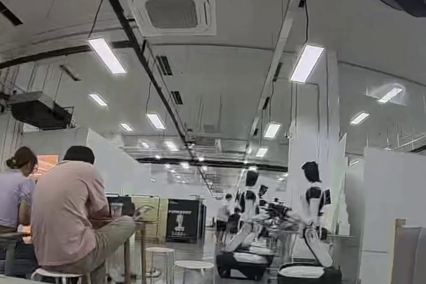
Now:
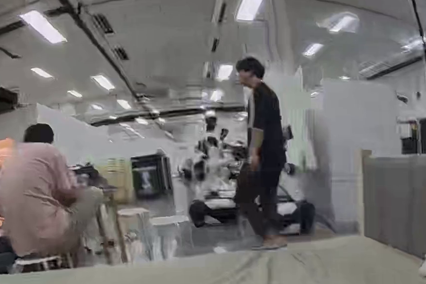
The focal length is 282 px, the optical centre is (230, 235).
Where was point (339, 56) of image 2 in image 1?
[384, 127]
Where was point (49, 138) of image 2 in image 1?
[90, 160]
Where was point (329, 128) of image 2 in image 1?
[365, 198]
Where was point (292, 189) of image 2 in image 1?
[321, 254]
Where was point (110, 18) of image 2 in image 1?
[171, 60]
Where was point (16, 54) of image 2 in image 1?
[77, 76]
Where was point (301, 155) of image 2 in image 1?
[335, 221]
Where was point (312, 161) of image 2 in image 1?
[345, 228]
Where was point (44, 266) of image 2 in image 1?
[63, 282]
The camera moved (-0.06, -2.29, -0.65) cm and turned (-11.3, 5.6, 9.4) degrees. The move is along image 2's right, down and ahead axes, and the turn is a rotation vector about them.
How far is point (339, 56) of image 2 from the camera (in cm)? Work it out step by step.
Match in image 1: (384, 127)
Lens distortion: too large to triangulate
Depth ≈ 607.7 cm
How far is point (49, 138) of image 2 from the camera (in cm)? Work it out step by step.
Match in image 1: (90, 160)
Lens distortion: too large to triangulate
Depth ≈ 143.9 cm
